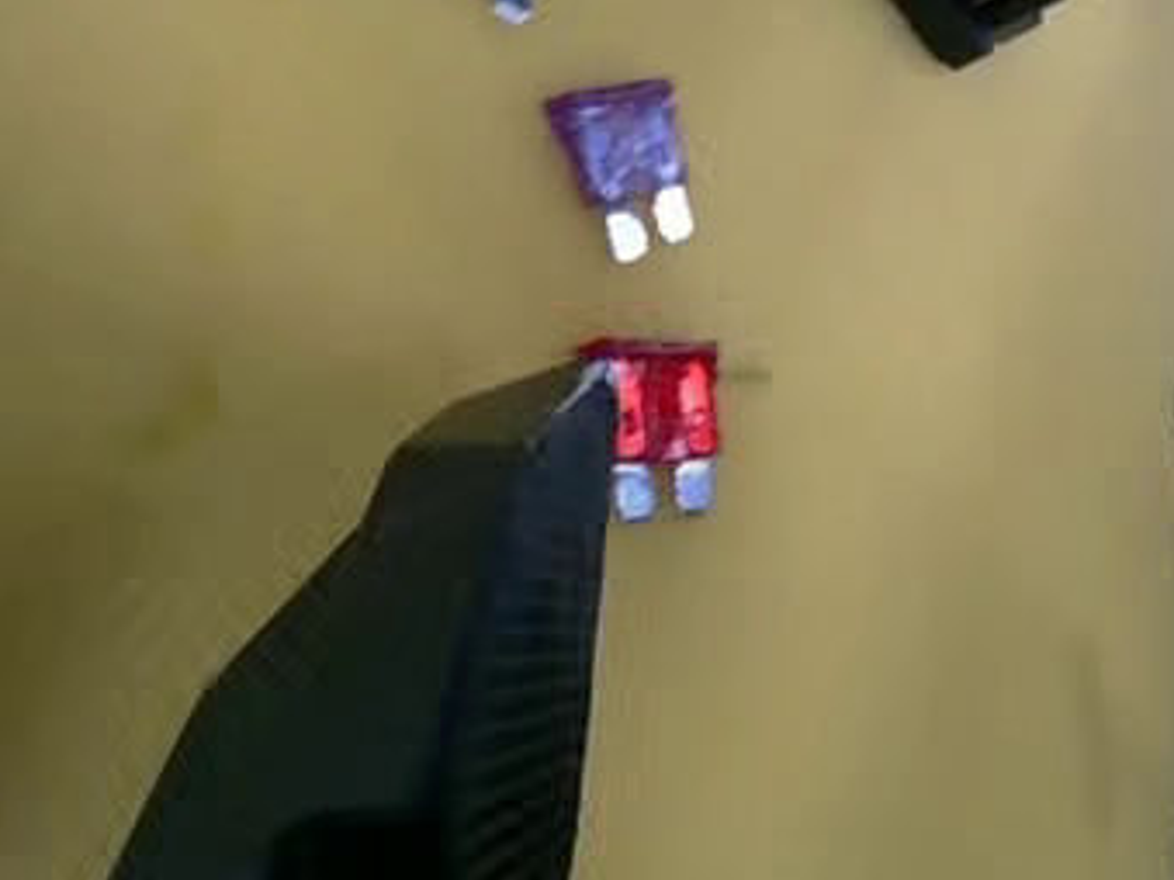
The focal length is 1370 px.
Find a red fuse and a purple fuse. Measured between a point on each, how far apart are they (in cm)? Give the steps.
Red fuse: pixel (670, 379), depth ≈ 14.1 cm
Purple fuse: pixel (614, 129), depth ≈ 14.6 cm
Difference in the image plane ≈ 2.7 cm
Depth difference = 14.6 − 14.1 = 0.5 cm
Distance = √(difference in the image plane² + depth difference²) = √(2.7² + 0.5²) = 2.7 cm
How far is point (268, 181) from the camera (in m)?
0.112
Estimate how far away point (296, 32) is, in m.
0.119
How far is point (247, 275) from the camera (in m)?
0.108
